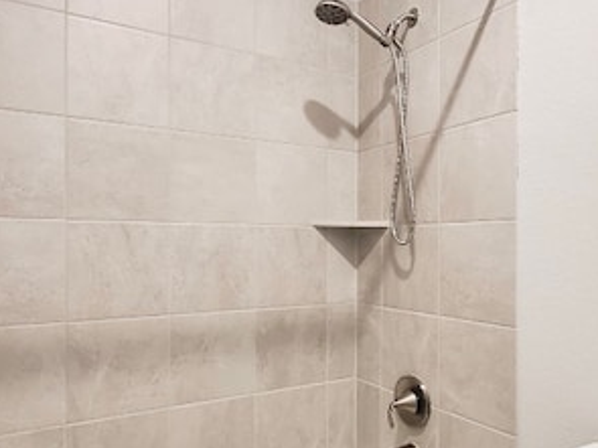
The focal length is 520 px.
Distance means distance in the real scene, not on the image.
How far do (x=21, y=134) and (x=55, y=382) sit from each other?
0.63m

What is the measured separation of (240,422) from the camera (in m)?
1.60

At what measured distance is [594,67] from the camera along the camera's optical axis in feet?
3.50

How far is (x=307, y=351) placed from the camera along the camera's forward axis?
1.72 metres

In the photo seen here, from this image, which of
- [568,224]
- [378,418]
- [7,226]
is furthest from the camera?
[378,418]

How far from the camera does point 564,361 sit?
110 cm

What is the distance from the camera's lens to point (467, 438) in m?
1.33

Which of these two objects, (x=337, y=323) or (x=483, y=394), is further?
(x=337, y=323)

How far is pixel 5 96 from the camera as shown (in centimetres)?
137

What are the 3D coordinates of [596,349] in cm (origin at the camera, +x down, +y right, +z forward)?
(27, 64, 103)

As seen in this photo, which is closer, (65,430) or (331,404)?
(65,430)

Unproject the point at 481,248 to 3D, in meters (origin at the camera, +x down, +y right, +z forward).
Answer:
(0.07, 0.48, 1.31)

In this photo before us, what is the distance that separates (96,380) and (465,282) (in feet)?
3.36

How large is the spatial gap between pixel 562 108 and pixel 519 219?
27 cm

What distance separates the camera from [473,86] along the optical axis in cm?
136

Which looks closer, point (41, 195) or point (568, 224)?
point (568, 224)

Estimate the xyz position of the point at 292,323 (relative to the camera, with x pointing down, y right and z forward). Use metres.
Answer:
(0.33, -0.01, 1.69)

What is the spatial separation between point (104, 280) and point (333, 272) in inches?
28.1

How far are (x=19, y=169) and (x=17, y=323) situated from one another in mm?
383

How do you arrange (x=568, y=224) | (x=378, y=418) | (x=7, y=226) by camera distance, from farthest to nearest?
(x=378, y=418)
(x=7, y=226)
(x=568, y=224)

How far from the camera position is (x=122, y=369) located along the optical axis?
1464mm

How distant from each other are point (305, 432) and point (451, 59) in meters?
1.25

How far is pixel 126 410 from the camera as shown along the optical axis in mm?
1463
